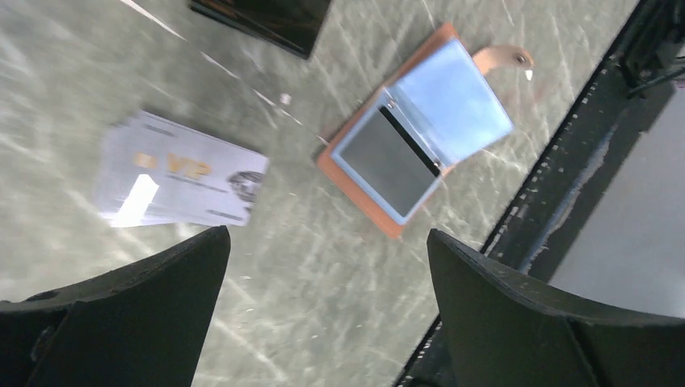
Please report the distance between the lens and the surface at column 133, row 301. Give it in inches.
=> 3.2 in
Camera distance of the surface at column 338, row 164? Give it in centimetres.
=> 28.0 cm
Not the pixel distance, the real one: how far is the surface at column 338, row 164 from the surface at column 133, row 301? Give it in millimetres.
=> 210 mm
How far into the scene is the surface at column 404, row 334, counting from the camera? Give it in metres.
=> 0.359 m
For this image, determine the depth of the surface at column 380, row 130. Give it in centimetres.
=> 28.1 cm
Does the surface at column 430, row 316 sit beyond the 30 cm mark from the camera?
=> yes
